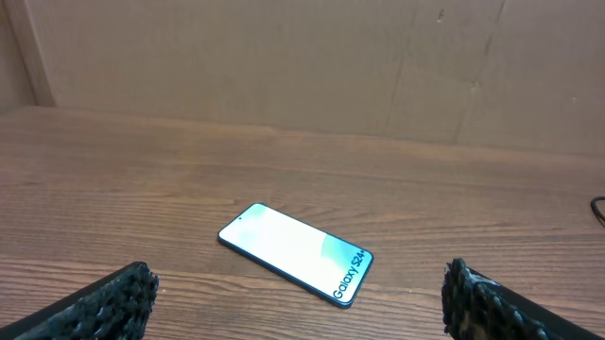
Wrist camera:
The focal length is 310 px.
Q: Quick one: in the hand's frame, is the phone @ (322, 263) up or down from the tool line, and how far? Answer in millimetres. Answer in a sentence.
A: It's 146 millimetres down in the gripper's frame.
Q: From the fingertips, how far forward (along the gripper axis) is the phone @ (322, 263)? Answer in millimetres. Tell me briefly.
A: 164 millimetres from the fingertips.
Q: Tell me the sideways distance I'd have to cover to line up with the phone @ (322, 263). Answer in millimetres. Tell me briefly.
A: Should be 20 millimetres to the right.
